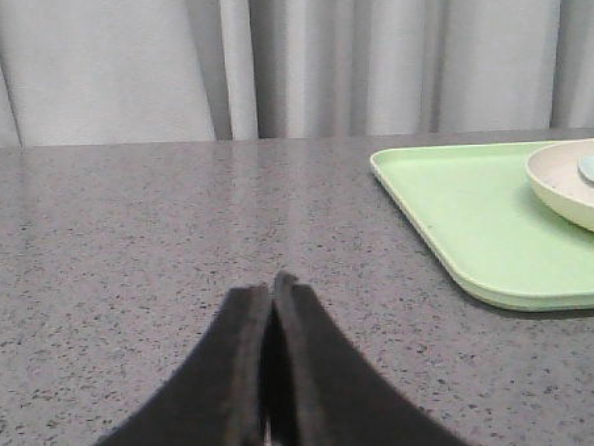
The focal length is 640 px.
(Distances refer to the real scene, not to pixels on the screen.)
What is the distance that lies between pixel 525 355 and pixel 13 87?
1.744 feet

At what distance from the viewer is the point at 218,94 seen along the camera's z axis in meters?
0.648

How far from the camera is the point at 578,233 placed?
0.419 metres

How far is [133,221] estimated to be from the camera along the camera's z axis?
0.452 meters

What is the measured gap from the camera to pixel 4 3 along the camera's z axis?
583mm

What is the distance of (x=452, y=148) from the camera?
574mm

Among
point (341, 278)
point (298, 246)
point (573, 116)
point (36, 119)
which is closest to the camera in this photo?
point (341, 278)

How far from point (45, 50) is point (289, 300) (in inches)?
22.65

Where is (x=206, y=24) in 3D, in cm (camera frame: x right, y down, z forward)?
(-8.8, -19.5, 61.8)

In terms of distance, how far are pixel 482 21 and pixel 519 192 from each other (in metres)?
0.230

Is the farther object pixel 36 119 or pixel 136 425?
pixel 36 119

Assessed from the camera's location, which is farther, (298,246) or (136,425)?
(298,246)

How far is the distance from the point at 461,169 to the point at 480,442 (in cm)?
33.5

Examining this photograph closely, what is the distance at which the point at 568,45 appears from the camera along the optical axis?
0.664 metres

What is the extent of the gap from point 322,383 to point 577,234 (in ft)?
1.234

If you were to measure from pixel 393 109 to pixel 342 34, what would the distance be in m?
0.093

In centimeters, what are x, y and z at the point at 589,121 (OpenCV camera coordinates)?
(30.5, -10.7, 68.7)

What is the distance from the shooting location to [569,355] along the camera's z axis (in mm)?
299

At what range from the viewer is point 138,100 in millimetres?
631

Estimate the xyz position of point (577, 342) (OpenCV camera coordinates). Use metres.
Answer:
(0.128, 0.054, 0.308)

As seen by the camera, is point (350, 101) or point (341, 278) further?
point (350, 101)

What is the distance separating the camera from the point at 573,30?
2.156 ft

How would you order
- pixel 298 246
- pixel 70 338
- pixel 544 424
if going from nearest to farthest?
pixel 544 424, pixel 70 338, pixel 298 246
